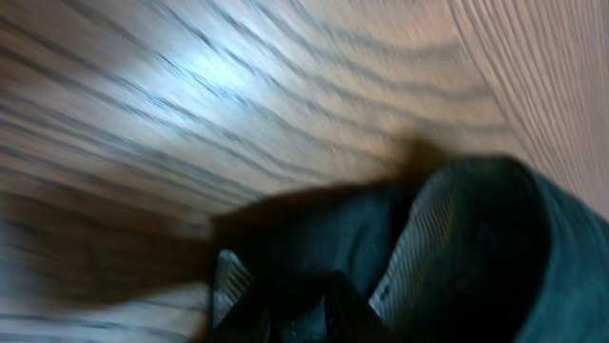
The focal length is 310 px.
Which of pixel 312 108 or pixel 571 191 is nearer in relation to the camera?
pixel 312 108

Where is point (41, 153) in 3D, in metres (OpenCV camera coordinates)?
(-0.053, -0.004, 0.061)

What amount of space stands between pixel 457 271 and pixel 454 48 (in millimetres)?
87

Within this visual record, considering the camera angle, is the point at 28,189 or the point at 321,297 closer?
the point at 28,189

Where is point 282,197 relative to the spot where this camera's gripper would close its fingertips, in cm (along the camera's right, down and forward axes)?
(-0.6, -2.6, 0.2)

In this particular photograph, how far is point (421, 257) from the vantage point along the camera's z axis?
0.403ft

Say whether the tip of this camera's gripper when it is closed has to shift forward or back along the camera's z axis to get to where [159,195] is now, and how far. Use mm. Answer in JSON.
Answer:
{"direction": "back", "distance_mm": 19}

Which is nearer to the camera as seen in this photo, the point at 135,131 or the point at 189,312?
the point at 135,131

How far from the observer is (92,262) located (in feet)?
0.24

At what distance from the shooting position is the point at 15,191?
0.201ft

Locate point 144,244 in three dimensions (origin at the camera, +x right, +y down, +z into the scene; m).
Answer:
(-0.041, 0.018, 0.079)

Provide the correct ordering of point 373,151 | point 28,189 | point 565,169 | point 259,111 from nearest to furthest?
point 28,189, point 259,111, point 373,151, point 565,169

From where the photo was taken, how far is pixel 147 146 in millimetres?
71

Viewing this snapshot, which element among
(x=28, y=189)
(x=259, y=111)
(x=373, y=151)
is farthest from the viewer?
(x=373, y=151)

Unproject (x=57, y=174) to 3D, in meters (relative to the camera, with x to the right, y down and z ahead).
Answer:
(-0.052, 0.001, 0.064)

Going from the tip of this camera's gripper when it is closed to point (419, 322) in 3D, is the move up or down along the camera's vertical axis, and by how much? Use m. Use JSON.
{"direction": "down", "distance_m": 0.028}

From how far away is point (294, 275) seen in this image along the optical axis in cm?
9.6

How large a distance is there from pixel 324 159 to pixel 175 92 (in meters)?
0.05

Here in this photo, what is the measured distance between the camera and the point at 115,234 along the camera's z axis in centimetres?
7.4

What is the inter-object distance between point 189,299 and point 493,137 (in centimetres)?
15.4

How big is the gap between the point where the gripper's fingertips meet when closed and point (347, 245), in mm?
21

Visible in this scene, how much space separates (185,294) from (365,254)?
0.205 ft

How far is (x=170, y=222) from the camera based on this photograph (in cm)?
8.0

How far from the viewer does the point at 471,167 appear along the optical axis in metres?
0.12

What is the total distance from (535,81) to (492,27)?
56mm

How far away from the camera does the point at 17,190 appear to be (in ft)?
0.20

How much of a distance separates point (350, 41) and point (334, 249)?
6.5 cm
